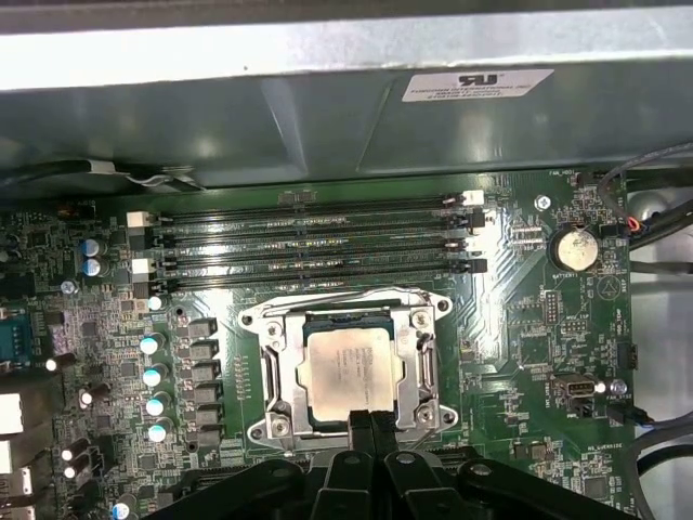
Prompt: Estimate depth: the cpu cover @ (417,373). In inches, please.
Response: That's 8.0 inches.

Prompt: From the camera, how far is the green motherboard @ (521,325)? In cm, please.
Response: Approximately 21.1 centimeters.

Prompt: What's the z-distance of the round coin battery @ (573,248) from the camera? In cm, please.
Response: That's 20.4 centimeters.

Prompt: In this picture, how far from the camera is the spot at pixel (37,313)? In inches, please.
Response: Around 7.9 inches.

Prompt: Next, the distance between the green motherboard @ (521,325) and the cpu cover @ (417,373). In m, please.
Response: That's roughly 0.057 meters.

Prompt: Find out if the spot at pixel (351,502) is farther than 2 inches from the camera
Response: yep

